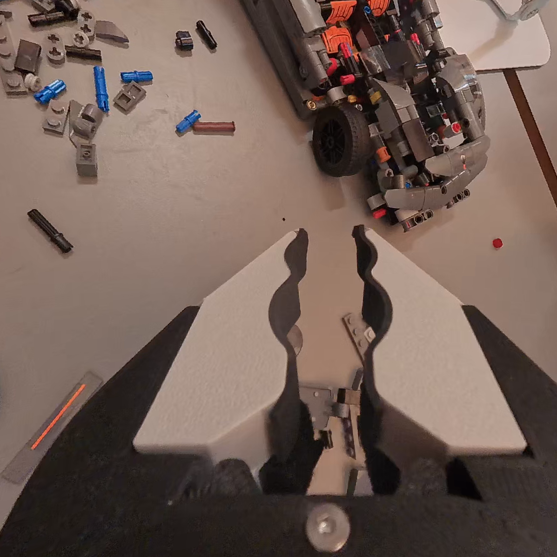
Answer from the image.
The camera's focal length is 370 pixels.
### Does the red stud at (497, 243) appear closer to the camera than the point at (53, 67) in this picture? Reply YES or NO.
NO

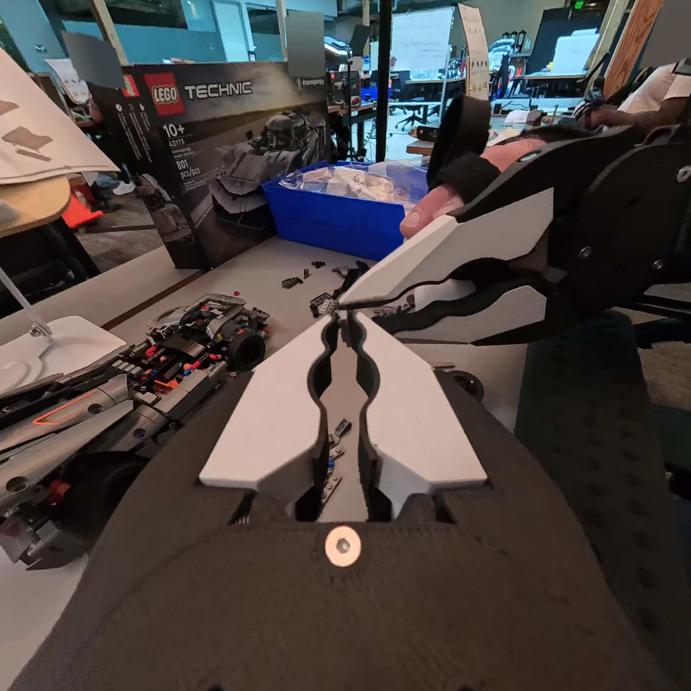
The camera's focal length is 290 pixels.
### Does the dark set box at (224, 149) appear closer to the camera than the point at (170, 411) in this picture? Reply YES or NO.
NO

